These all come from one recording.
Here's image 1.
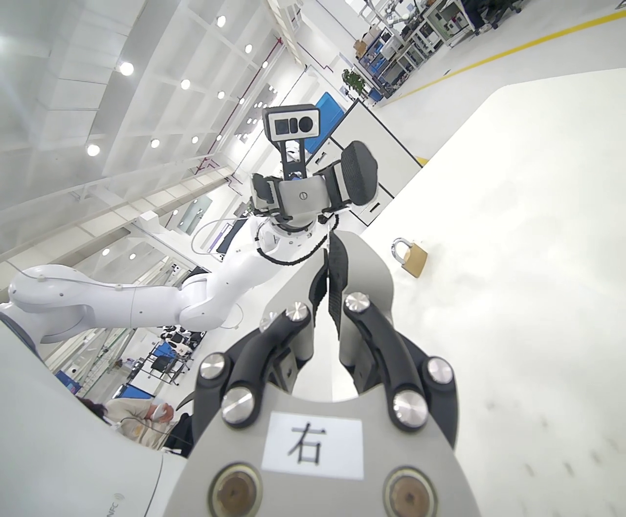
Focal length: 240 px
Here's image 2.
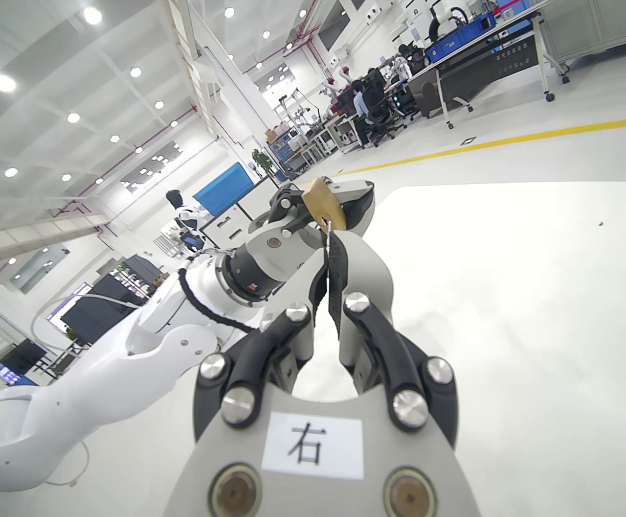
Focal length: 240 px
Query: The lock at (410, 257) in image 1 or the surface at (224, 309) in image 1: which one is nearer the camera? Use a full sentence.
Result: Of the lock at (410, 257) in image 1 and the surface at (224, 309) in image 1, the shallower in depth is the lock at (410, 257) in image 1.
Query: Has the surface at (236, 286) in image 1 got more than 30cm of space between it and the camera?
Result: Yes
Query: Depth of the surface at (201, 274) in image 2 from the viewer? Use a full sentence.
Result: In camera coordinates, the surface at (201, 274) in image 2 has a depth of 28cm.
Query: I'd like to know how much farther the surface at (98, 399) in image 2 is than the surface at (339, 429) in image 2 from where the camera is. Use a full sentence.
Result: With the surface at (339, 429) in image 2 set to zero depth, the surface at (98, 399) in image 2 sits at 18cm.
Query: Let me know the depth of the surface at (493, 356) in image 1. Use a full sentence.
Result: Relative to the camera, the surface at (493, 356) in image 1 sits at a depth of 21cm.
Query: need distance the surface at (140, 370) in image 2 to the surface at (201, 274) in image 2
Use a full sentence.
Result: Going straight from the surface at (140, 370) in image 2 to the surface at (201, 274) in image 2 covers 13cm.
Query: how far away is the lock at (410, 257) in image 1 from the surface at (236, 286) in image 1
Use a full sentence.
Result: Going straight from the surface at (236, 286) in image 1 to the lock at (410, 257) in image 1 covers 34cm.
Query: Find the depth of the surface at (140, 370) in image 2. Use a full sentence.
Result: As far as I can tell, the surface at (140, 370) in image 2 is 25cm from the camera.
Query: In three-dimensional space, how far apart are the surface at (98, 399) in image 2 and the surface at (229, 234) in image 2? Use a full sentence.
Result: From the surface at (98, 399) in image 2 to the surface at (229, 234) in image 2 it is 196cm.
